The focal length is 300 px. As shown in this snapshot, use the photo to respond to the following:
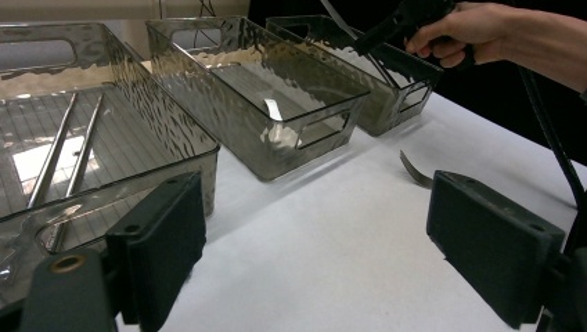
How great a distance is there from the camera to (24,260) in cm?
16.7

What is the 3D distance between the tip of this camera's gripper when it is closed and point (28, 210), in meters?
0.152

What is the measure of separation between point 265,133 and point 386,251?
157 millimetres

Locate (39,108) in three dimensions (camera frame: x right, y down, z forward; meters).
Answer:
(-0.278, -0.063, 0.326)

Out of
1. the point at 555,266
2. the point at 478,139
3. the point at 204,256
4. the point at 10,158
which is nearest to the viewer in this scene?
the point at 555,266

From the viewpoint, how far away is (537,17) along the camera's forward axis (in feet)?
1.008

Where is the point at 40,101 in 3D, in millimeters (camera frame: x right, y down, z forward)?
(-284, -73, 335)

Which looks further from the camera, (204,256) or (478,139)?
(478,139)

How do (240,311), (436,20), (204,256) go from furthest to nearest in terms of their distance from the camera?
(436,20), (204,256), (240,311)

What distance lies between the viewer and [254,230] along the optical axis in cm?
26.5

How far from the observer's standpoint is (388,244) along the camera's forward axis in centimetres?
28.4

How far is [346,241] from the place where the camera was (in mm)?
277

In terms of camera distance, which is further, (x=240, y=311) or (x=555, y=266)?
(x=240, y=311)

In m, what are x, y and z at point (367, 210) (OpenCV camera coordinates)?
(0.077, 0.046, 0.312)

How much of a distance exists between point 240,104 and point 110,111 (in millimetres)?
171

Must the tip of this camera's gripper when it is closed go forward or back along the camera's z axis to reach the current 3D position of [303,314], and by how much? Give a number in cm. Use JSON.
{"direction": "forward", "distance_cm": 10.5}

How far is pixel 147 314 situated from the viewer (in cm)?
6.7

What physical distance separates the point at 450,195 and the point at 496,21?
0.330m

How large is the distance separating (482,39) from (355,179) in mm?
211

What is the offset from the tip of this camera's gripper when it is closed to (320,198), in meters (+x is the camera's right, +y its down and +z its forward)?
(0.018, 0.026, 0.198)

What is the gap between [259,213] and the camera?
0.918 feet

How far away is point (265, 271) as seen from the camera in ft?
0.779

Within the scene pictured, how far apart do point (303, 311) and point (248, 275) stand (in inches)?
1.94

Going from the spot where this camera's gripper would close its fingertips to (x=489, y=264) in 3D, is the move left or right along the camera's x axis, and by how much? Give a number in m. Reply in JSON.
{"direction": "right", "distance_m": 0.039}

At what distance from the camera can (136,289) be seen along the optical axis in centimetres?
6.5

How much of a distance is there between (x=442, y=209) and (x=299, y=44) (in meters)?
0.418

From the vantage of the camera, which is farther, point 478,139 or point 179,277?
point 478,139
